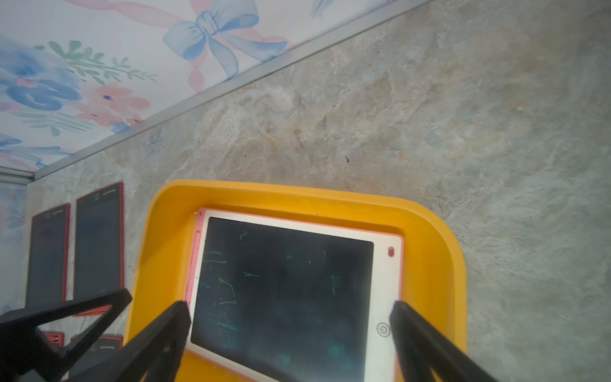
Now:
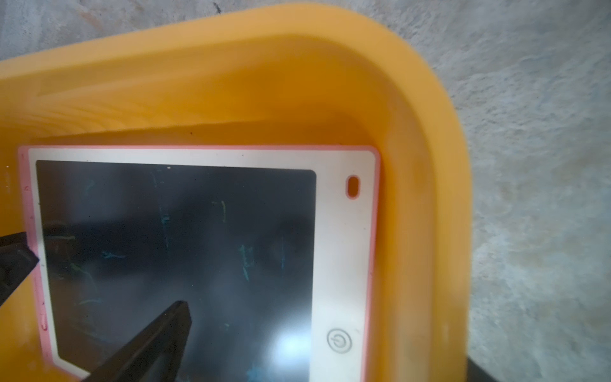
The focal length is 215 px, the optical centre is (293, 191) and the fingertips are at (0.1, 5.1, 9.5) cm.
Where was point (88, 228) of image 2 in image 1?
[236, 258]
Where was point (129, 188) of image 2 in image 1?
[270, 239]
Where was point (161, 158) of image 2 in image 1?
[292, 226]
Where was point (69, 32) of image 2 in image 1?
[255, 143]
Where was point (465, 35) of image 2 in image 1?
[485, 215]
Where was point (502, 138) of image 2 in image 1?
[502, 275]
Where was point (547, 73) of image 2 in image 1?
[528, 247]
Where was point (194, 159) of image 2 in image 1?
[311, 229]
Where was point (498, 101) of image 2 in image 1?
[501, 254]
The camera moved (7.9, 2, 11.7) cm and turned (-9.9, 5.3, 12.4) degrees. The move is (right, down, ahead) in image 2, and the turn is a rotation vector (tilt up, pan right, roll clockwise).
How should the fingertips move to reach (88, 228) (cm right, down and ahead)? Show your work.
Same point in image 1: (236, 258)
Lens distortion: small
With the camera's turn undone = (236, 258) rotated by (9.9, -5.3, -12.4) degrees = (229, 233)
Parallax in x = 229 - 88 = 141 px
Pixels from centre = 229 - 293 = -64 px
Depth = (focal length * move right - pixels from centre * move ahead) / parallax = (215 * 7.9 - (-64) * 11.7) / 141 = (1698.5 - (-748.8)) / 141 = 2447.3 / 141 = 17.4 cm
Right of the camera: about -16.7 cm
Down from the camera: about 2.8 cm
From the fingertips = (right, down, depth) - fingertips = (-16.7, 2.8, 17.4) - (0.1, 5.1, 9.5) = (-16.8, -2.3, 7.9) cm
Between the fingers? no
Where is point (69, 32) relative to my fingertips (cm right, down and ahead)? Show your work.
Same point in image 1: (255, 143)
Lens distortion: small
With the camera's turn undone = (255, 143) rotated by (9.9, -5.3, -12.4) degrees = (217, 113)
Parallax in x = 217 - 69 = 148 px
Pixels from centre = 217 - 293 = -76 px
Depth = (focal length * move right - pixels from centre * move ahead) / parallax = (215 * 7.9 - (-76) * 11.7) / 148 = (1698.5 - (-889.2)) / 148 = 2587.7 / 148 = 17.5 cm
Right of the camera: about -18.3 cm
Down from the camera: about -12.1 cm
From the fingertips = (right, down, depth) - fingertips = (-18.3, -12.1, 17.5) - (0.1, 5.1, 9.5) = (-18.4, -17.2, 8.0) cm
Between the fingers? no
